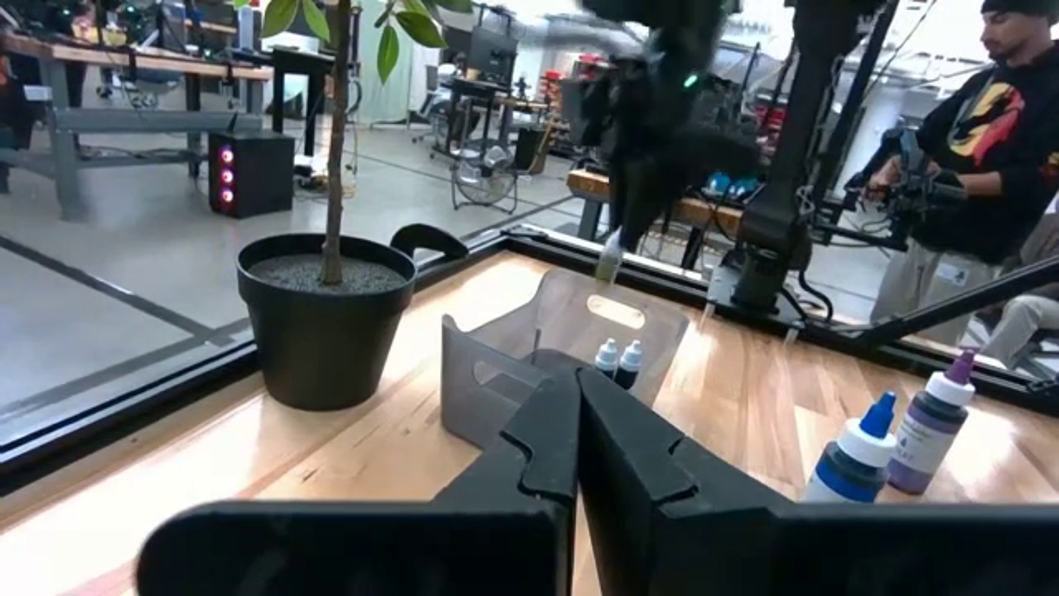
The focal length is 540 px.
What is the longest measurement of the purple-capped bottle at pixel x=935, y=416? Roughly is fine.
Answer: 0.12 m
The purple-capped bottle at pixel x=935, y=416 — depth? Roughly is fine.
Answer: 0.41 m
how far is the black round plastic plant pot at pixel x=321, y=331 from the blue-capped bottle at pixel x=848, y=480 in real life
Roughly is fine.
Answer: 0.33 m
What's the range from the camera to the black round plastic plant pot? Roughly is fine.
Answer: 0.34 m
